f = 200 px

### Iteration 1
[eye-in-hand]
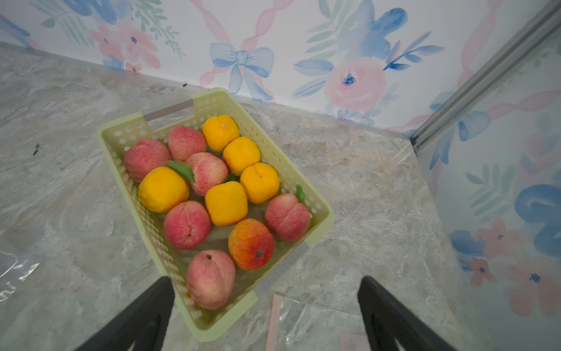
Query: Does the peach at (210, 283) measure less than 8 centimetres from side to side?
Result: yep

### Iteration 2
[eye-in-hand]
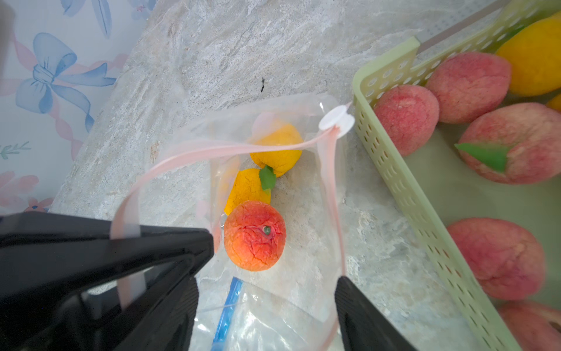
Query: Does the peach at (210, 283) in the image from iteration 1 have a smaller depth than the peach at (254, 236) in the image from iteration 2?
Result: nope
